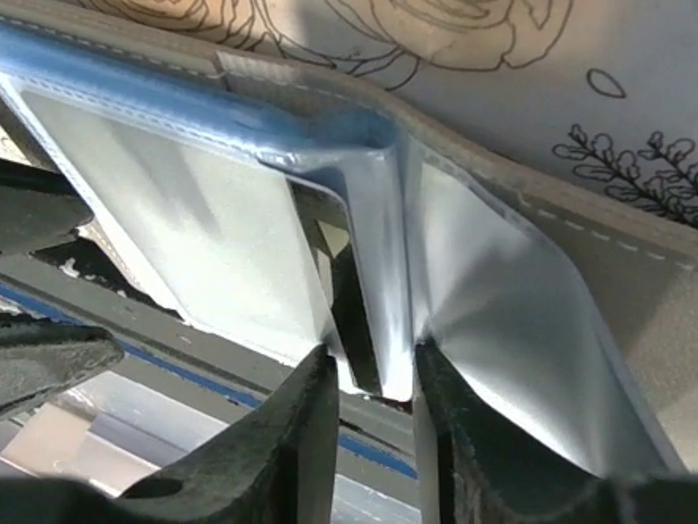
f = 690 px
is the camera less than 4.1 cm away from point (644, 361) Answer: nope
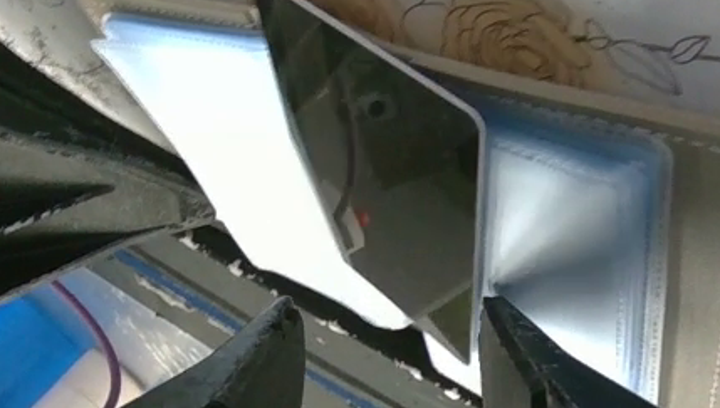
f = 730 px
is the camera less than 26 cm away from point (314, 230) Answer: yep
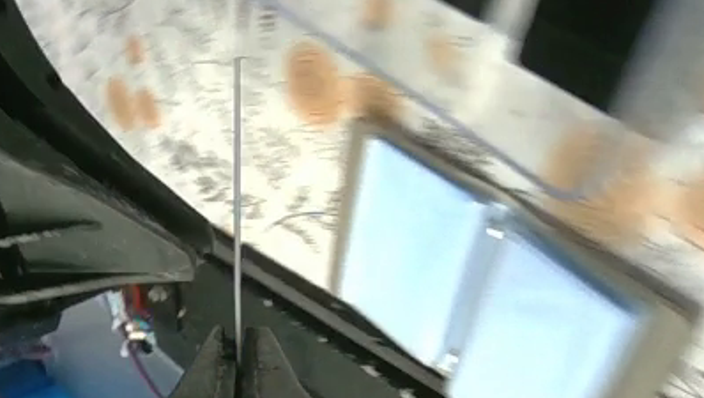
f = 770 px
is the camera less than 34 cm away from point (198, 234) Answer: yep
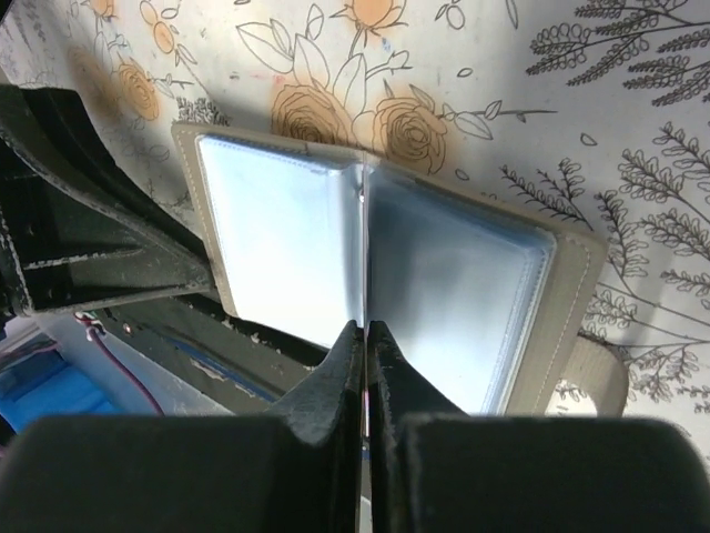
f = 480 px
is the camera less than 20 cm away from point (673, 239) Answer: yep
